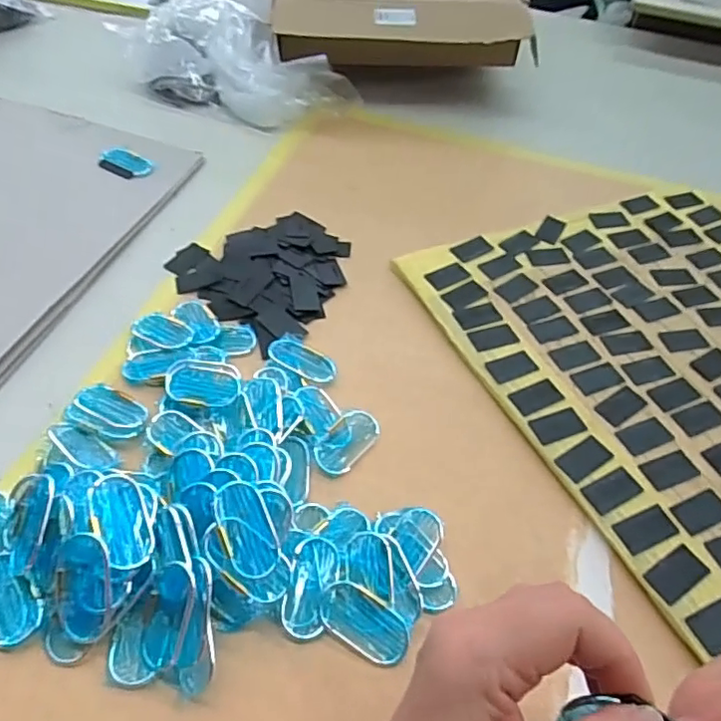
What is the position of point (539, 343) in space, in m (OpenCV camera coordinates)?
(0.159, -0.016, 0.526)

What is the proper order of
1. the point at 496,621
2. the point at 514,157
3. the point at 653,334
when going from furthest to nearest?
the point at 514,157 > the point at 653,334 > the point at 496,621

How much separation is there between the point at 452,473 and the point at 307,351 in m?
0.157

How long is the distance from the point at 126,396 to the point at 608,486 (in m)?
0.369

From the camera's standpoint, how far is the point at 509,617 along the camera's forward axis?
0.217 m

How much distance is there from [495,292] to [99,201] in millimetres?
486

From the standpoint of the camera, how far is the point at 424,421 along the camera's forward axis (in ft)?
1.534

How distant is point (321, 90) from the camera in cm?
74.4

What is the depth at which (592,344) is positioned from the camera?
0.524 meters

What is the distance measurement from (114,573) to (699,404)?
0.455m

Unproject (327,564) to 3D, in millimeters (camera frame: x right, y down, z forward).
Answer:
(-21, 129, 374)

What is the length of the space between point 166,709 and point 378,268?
1.328 feet

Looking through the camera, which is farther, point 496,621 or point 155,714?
point 155,714

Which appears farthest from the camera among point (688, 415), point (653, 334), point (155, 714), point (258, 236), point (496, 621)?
point (258, 236)

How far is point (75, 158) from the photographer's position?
2.364 ft

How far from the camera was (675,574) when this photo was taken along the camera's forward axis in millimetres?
389

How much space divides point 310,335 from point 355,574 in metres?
0.217

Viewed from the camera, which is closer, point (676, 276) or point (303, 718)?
point (303, 718)

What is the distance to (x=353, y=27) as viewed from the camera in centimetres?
76.2

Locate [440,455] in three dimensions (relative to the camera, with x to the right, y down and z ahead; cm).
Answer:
(6.1, 7.2, 45.0)

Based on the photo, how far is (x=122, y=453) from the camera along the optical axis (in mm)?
422

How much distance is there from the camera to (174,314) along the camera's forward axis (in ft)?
1.695

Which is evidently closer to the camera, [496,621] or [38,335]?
[496,621]
